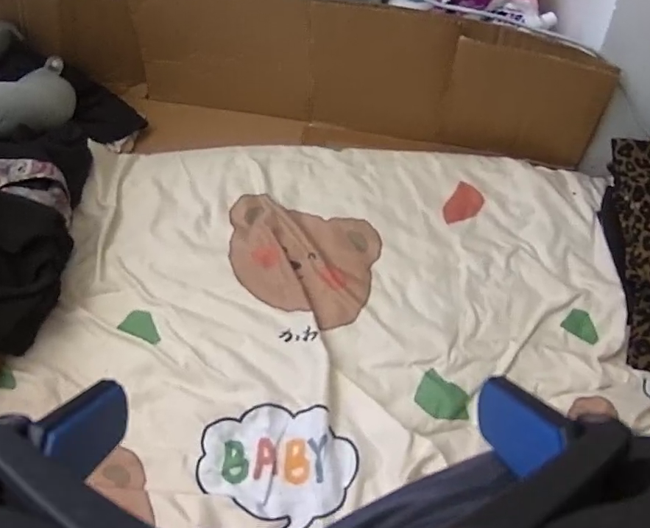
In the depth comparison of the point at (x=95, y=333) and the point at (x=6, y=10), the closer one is the point at (x=95, y=333).
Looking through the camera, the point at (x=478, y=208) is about 30.2 in away.
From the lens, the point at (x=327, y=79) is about 32.3 in away.
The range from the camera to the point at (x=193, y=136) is 34.2 in.
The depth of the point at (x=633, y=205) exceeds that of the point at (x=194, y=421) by 4.2 in.
